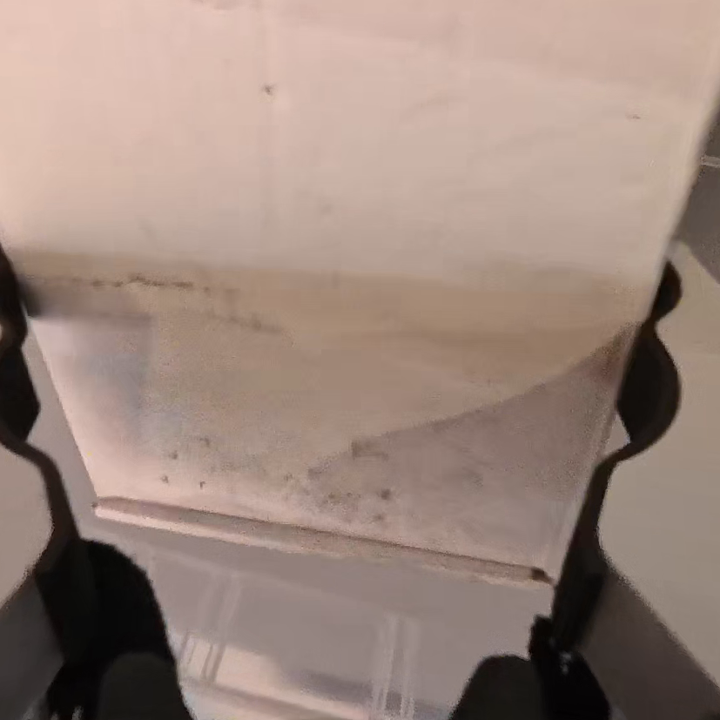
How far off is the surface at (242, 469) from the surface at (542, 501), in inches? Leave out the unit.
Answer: 2.3
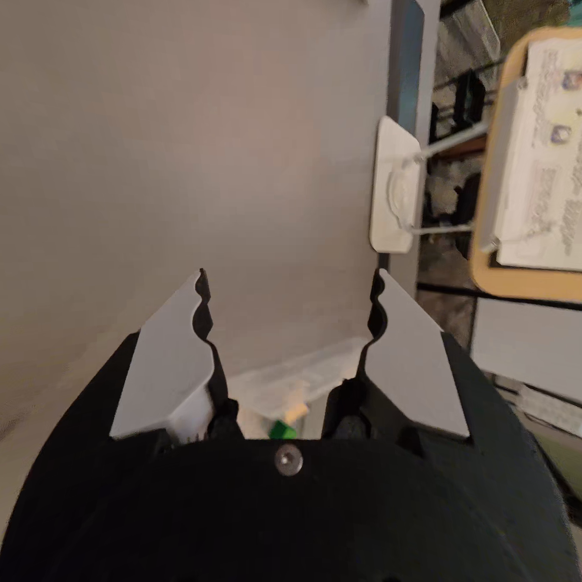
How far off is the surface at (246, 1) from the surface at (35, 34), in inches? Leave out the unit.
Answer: 7.5
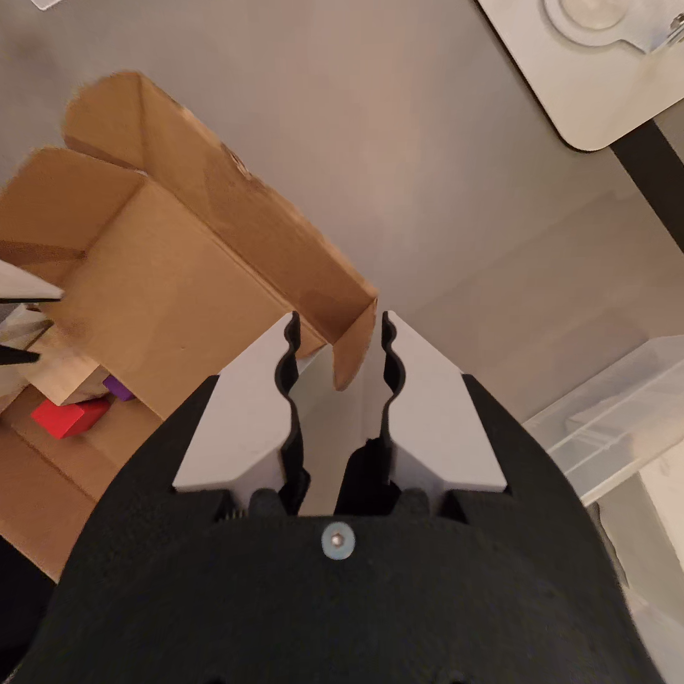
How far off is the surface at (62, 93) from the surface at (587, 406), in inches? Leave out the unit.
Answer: 18.5
